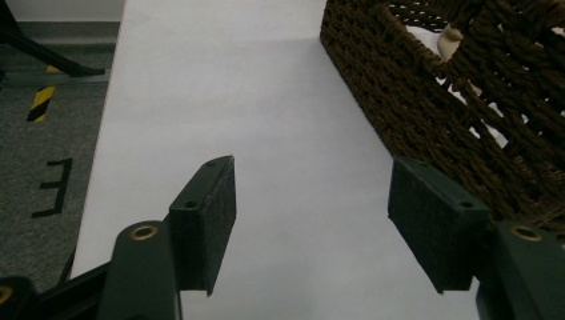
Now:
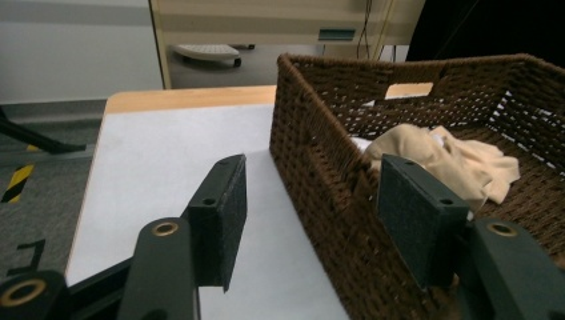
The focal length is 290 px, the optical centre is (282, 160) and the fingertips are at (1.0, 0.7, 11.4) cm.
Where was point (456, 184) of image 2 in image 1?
out of view
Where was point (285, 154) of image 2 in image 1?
[345, 30]
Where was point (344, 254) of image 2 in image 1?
[429, 129]
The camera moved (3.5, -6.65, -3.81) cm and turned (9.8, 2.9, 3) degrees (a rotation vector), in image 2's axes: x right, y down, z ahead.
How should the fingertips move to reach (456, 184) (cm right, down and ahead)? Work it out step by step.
Same point in image 1: out of view, so can't triangulate
Estimated depth ≈ 26.9 cm
Right of the camera = (x - centre x) · depth / focal length = (456 - 282) · 26.9 / 290 = 16.1 cm
Down from the camera = (y - centre y) · depth / focal length = (184 - 160) · 26.9 / 290 = 2.2 cm
From the fingertips = (right, down, depth) - fingertips = (16.1, 2.2, 26.9) - (1.0, 0.7, 11.4) = (15.1, 1.5, 15.5) cm
Between the fingers? no
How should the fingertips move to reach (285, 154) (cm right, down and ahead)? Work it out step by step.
Same point in image 1: (345, 30)
Lens distortion: small
Without the rotation = (345, 30) rotated by (-9.8, -2.9, -3) degrees = (321, 84)
Shift in y = 84 - 154 = -70 px
Pixels from centre = 84 - 160 = -76 px
Depth = (focal length · move down - pixels from centre · move ahead) / shift = (290 · (-6.65) - (-76) · (-3.81)) / (-70) = (-1928.5 - 289.56) / (-70) = -2218.06 / (-70) = 31.7 cm
Right of the camera = (x - centre x) · depth / focal length = (285 - 282) · 31.7 / 290 = 0.3 cm
Down from the camera = (y - centre y) · depth / focal length = (154 - 160) · 31.7 / 290 = -0.7 cm
From the fingertips = (right, down, depth) - fingertips = (0.3, -0.7, 31.7) - (1.0, 0.7, 11.4) = (-0.7, -1.4, 20.3) cm
Between the fingers? no
